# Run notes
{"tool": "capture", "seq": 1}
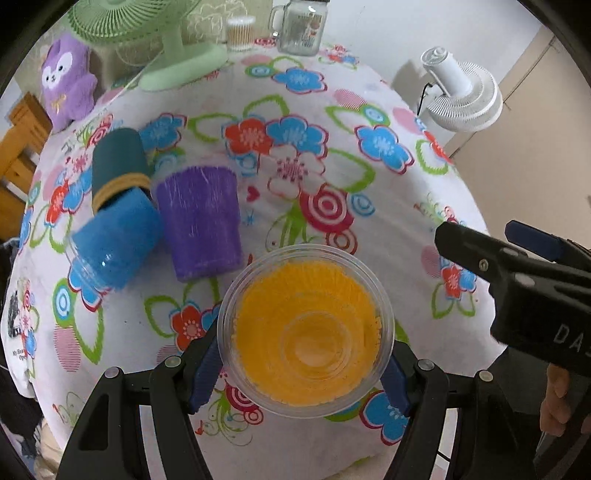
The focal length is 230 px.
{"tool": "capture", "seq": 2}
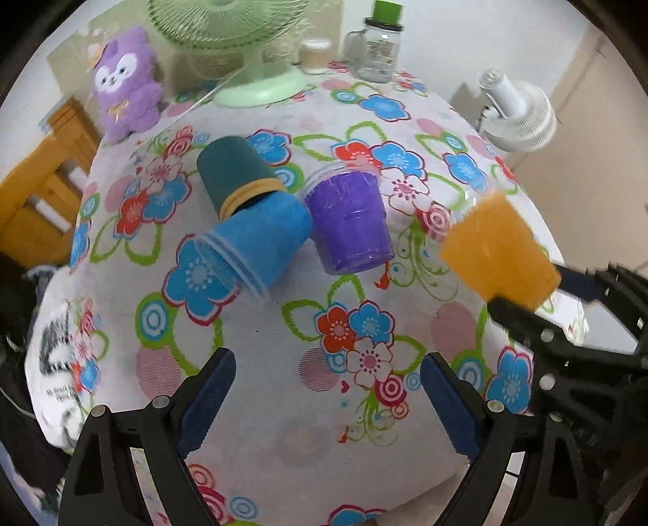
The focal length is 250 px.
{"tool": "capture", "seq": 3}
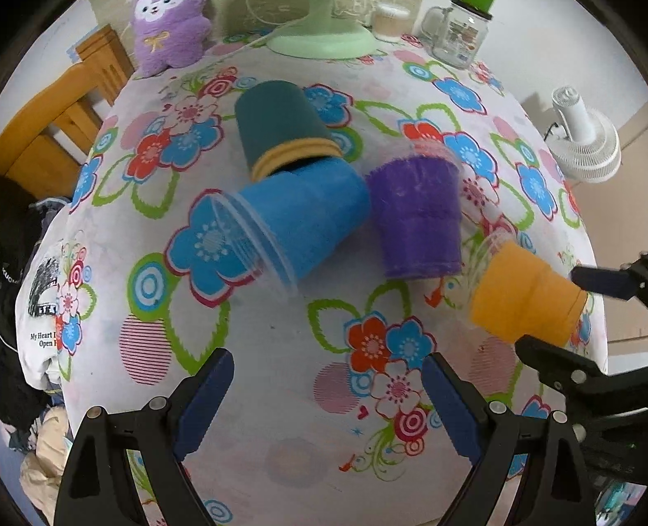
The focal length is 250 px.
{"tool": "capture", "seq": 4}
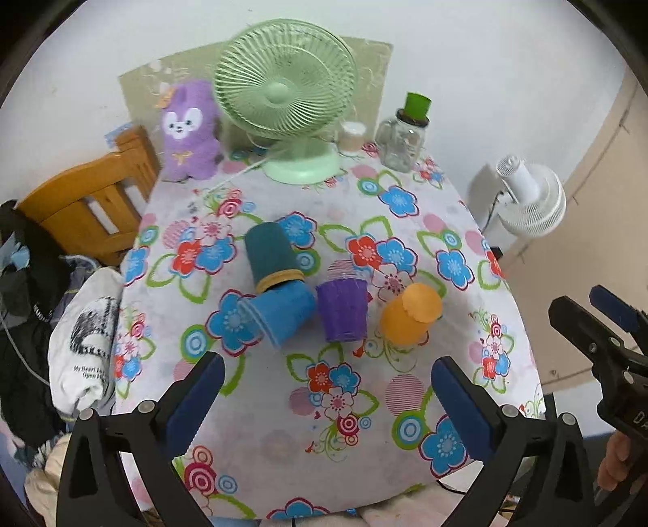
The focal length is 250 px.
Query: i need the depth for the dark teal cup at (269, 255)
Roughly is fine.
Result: 320 mm
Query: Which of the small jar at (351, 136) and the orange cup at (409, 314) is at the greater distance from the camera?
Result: the small jar
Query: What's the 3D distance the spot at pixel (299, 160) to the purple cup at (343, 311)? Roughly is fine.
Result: 349 mm
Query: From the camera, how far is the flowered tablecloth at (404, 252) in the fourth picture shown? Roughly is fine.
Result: 406 mm
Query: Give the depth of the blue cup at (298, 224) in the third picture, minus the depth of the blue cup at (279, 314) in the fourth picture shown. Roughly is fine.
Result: -152 mm
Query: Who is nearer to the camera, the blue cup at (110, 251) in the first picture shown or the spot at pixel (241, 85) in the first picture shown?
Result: the blue cup at (110, 251) in the first picture shown
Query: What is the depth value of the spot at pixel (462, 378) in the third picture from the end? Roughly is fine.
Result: 202 mm
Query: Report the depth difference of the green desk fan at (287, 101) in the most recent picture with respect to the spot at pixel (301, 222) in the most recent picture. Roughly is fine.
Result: -144 mm
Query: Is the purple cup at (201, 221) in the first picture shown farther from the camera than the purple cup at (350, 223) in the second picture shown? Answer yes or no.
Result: no
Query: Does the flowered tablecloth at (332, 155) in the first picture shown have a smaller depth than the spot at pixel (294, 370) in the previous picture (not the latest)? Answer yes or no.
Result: no
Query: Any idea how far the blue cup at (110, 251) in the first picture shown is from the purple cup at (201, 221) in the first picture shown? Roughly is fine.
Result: 77 mm
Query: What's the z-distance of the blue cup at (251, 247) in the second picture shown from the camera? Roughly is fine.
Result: 163 mm
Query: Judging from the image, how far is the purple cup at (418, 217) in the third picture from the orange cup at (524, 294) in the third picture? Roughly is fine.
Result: 79 mm
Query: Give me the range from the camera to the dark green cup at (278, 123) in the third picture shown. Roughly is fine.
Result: 154 mm
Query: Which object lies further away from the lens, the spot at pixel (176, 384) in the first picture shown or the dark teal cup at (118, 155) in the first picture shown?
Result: the dark teal cup at (118, 155) in the first picture shown
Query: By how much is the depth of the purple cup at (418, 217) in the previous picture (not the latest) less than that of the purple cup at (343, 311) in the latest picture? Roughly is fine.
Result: 152 mm
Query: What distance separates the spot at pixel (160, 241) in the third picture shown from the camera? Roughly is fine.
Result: 180 mm
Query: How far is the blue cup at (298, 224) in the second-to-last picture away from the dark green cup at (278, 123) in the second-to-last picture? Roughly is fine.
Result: 86 mm
